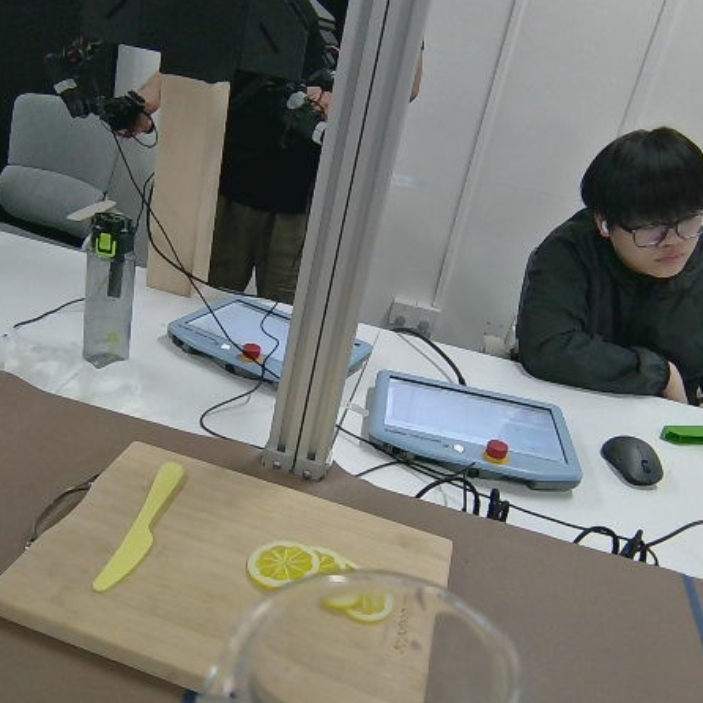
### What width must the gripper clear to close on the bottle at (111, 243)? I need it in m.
0.067 m

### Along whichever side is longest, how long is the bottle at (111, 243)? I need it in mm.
223 mm

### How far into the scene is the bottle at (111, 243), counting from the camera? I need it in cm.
100.3 cm

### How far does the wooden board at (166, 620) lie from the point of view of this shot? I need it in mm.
541 mm

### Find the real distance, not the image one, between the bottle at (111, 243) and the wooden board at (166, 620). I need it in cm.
60.6 cm

